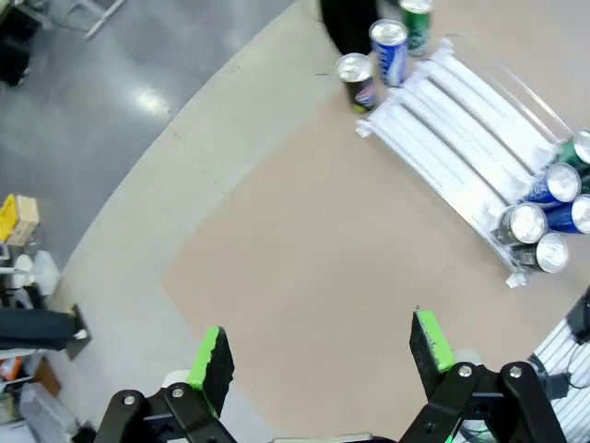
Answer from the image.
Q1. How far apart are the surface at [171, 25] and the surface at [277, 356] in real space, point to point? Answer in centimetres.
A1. 227.1 cm

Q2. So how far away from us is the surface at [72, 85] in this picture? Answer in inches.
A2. 86.7 in

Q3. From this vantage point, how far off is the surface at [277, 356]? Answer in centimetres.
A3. 56.7 cm

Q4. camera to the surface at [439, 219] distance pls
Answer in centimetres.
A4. 50.7 cm

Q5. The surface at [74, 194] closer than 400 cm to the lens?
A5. Yes

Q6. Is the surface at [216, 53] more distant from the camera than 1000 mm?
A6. Yes

